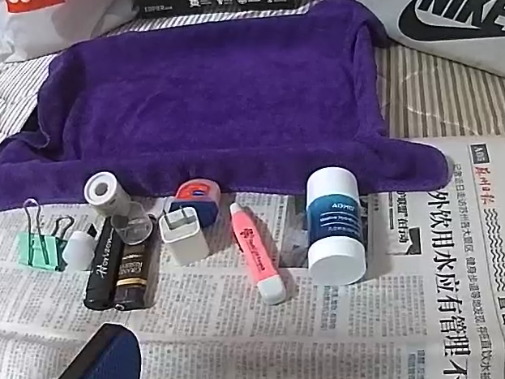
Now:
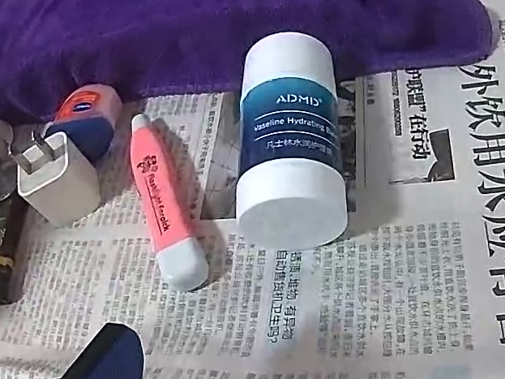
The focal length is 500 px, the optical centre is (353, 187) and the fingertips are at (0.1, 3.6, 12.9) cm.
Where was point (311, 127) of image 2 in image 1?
[350, 221]
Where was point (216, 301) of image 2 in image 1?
[290, 310]
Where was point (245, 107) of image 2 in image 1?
[311, 208]
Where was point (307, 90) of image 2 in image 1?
[347, 201]
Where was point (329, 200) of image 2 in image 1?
[358, 259]
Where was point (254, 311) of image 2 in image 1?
[313, 315]
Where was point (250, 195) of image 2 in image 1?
[316, 255]
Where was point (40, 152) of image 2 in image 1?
[178, 217]
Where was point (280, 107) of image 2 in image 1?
[334, 210]
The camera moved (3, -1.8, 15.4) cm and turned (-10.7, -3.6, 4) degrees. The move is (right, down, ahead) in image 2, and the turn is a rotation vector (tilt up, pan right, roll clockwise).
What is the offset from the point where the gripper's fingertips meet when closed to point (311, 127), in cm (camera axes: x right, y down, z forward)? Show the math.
Same point in image 1: (350, 221)
Lens distortion: small
Without the rotation = (350, 221) rotated by (10.7, 3.6, -4) degrees = (381, 126)
Parallax in x = 381 − 311 = 70 px
Pixels from centre = 381 − 353 = 28 px
Depth = (focal length × move right − pixels from centre × move ahead) / parallax = (500 × 3 − 28 × 15.4) / 70 = (1500 − 431.2) / 70 = 1068.8 / 70 = 15.3 cm
Right of the camera = (x − centre x) × depth / focal length = (311 − 353) × 15.3 / 500 = -1.3 cm
Down from the camera = (y − centre y) × depth / focal length = (127 − 187) × 15.3 / 500 = -1.8 cm
Offset = (right, down, depth) − fingertips = (-1.3, -1.8, 15.3) − (0.1, 3.6, 12.9) = (-1.4, -5.4, 2.4) cm
Is that point where the fingertips would close? no
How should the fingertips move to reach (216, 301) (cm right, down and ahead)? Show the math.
Same point in image 1: (290, 310)
Lens distortion: small
Without the rotation = (290, 310) rotated by (10.7, 3.6, -4) degrees = (328, 217)
Parallax in x = 328 − 216 = 112 px
Pixels from centre = 328 − 353 = -25 px
Depth = (focal length × move right − pixels from centre × move ahead) / parallax = (500 × 3 − (-25) × 15.4) / 112 = (1500 − (-385)) / 112 = 1885 / 112 = 16.8 cm
Right of the camera ≈ -4.9 cm
Down from the camera ≈ 4.0 cm
Offset = (right, down, depth) − fingertips = (-4.9, 4.0, 16.8) − (0.1, 3.6, 12.9) = (-5.0, 0.4, 3.9) cm
Is that point where the fingertips would close? no
